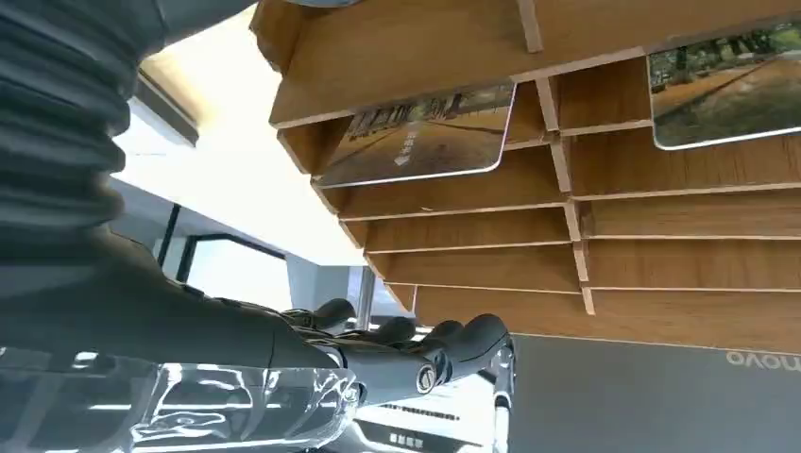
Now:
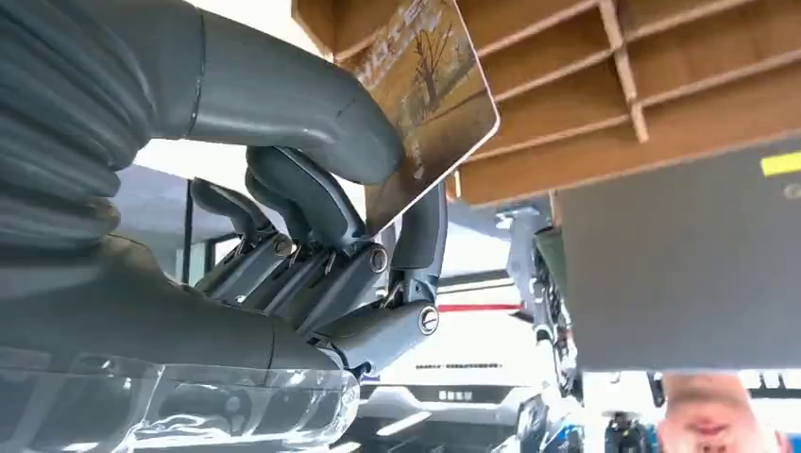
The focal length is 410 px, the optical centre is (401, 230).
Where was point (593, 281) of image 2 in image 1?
[539, 404]
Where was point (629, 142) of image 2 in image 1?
[579, 308]
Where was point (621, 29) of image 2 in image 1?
[580, 229]
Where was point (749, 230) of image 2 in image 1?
[692, 389]
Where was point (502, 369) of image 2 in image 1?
[457, 422]
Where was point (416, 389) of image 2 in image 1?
[366, 426]
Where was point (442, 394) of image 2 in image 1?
[393, 437]
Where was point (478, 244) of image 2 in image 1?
hidden
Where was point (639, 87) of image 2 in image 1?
[592, 275]
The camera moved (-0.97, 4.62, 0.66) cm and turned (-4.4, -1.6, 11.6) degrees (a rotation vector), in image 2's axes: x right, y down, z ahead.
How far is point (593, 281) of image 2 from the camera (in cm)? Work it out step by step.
Match in image 1: (539, 404)
Lens distortion: small
With the camera's turn undone = (539, 404) rotated by (4.4, 1.6, -11.6) degrees = (577, 338)
Shift in y = 338 - 281 = 57 px
Pixels from centre = 338 - 230 = 108 px
Depth = (focal length * move down - pixels from centre * move ahead) / shift = (410 * 4.62 - 108 * 0.66) / 57 = (1894.2 - 71.28) / 57 = 1822.92 / 57 = 32.0 cm
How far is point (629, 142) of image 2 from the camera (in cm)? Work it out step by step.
Match in image 1: (579, 308)
Lens distortion: small
With the camera's turn undone = (579, 308) rotated by (4.4, 1.6, -11.6) degrees = (600, 238)
Shift in y = 238 - 142 = 96 px
Pixels from centre = 238 - 230 = 8 px
Depth = (focal length * move down - pixels from centre * move ahead) / shift = (410 * 4.62 - 8 * 0.66) / 96 = (1894.2 - 5.28) / 96 = 1888.92 / 96 = 19.7 cm
